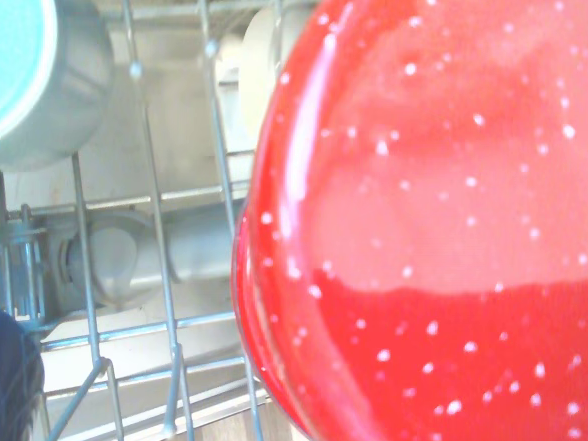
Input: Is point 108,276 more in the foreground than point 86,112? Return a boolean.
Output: false
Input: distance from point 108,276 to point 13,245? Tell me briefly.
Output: They're about 4.1 cm apart.
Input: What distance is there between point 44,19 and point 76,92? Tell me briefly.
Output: Around 3.7 cm, point to point.
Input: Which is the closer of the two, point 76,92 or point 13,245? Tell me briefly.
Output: The closer one is point 76,92.
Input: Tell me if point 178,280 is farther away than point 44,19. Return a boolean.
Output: true
